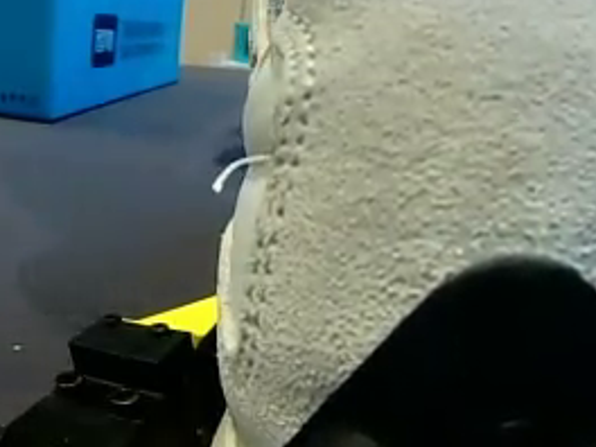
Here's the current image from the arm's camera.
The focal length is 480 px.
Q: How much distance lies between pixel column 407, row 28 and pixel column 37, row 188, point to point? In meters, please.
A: roughly 0.260 m
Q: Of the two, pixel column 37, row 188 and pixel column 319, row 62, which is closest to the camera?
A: Looks like pixel column 319, row 62.
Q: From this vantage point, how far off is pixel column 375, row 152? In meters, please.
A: That's 0.062 m.
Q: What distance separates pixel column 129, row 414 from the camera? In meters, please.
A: Pixel column 129, row 414 sits about 0.079 m away.
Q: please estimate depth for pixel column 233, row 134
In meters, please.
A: The depth is 0.425 m.
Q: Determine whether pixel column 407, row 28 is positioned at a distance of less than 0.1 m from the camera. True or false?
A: true
